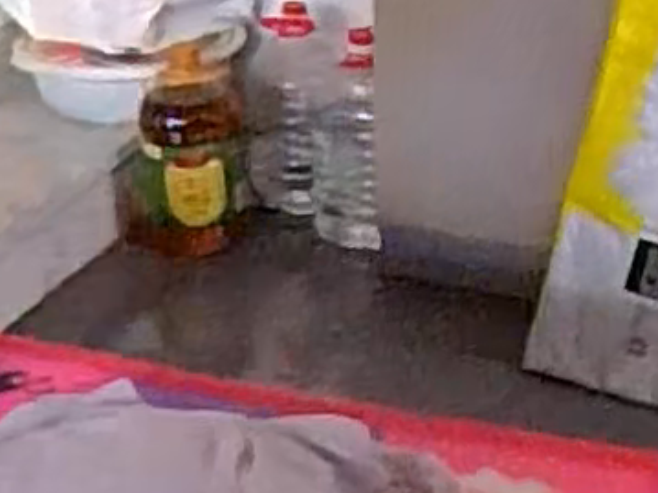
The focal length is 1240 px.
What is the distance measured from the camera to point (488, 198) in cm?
197.8

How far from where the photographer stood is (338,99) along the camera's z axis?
1.788 meters

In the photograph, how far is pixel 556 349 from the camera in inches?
60.97

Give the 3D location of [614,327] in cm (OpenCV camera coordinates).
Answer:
(34.8, 9.8, 148.9)

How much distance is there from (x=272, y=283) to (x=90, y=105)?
14.74 inches

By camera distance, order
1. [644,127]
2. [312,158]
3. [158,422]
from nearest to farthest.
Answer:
[158,422] → [644,127] → [312,158]

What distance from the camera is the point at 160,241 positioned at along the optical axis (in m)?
1.898

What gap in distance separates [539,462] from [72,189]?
118.7 cm

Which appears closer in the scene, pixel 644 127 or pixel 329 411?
pixel 329 411

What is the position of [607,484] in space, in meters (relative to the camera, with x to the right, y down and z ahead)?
(0.186, 0.160, 0.821)

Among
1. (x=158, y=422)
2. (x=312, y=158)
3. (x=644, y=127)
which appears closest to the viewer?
(x=158, y=422)

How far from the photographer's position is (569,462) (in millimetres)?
844

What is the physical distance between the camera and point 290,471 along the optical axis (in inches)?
31.78

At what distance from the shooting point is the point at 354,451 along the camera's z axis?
83.3cm

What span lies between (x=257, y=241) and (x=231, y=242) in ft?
0.126

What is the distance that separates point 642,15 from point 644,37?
27 millimetres

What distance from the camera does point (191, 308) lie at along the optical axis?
1.924 m

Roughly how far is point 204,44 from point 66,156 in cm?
26.5

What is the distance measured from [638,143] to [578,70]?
0.492m

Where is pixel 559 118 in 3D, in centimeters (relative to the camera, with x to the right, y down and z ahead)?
(36.1, -20.1, 191.8)

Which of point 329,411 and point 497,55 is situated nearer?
point 329,411

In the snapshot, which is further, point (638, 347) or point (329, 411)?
point (638, 347)

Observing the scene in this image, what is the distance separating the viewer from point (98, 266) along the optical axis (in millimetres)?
1918
